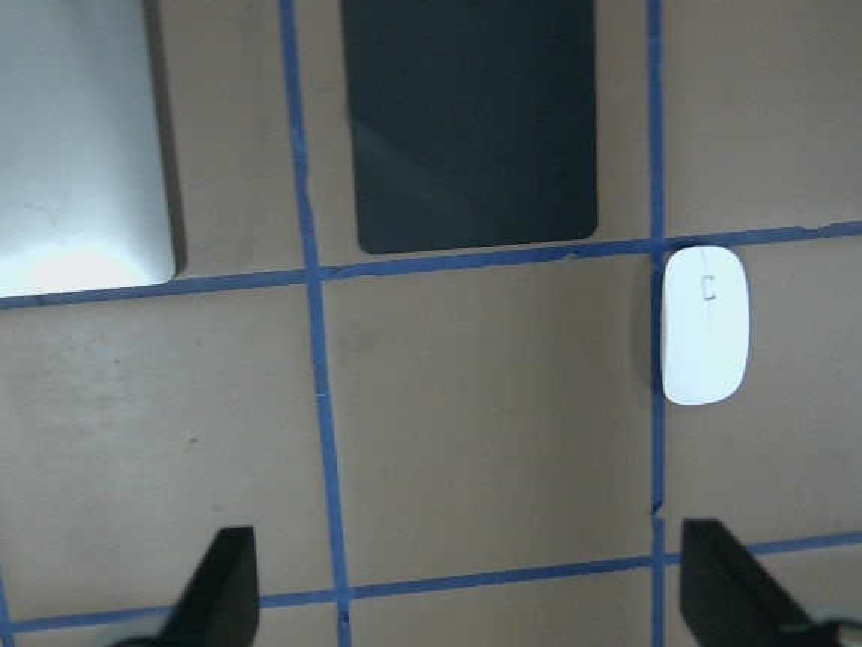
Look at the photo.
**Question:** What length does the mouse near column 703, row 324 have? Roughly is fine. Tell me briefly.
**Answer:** Tip to tip, the mouse near column 703, row 324 measures about 0.11 metres.

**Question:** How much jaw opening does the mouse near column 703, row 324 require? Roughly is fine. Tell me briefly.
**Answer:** The real-world width of the mouse near column 703, row 324 is close to 0.06 metres.

